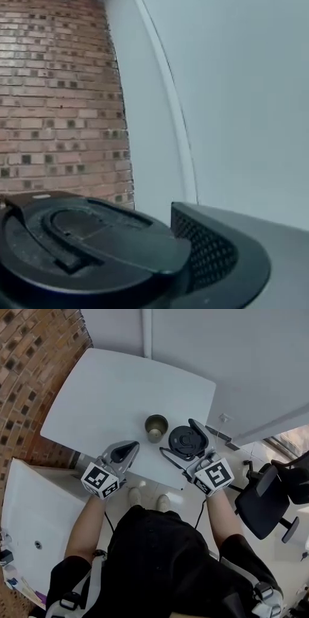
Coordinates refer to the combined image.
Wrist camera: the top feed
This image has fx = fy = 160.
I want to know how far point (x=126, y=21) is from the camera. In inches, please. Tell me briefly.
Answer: Point (x=126, y=21) sits 31.3 in from the camera.
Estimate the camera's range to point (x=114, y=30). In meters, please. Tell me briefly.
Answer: In camera coordinates, point (x=114, y=30) has a depth of 0.912 m.
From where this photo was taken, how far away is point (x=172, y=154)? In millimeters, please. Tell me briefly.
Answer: Looking through the camera, point (x=172, y=154) is about 693 mm away.
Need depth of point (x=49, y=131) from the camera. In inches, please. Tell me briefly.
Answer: The camera sees point (x=49, y=131) at a depth of 25.5 in.
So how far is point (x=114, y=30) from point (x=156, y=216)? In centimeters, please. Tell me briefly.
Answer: A straight line from point (x=114, y=30) to point (x=156, y=216) would be 118.4 cm long.
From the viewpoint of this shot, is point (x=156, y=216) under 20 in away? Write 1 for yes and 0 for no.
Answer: 0
